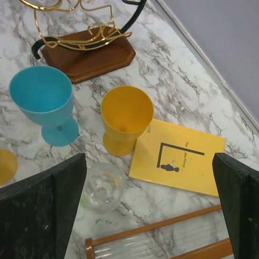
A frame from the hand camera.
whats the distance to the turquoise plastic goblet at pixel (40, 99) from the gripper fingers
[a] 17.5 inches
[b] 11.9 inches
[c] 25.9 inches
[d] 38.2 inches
[b]

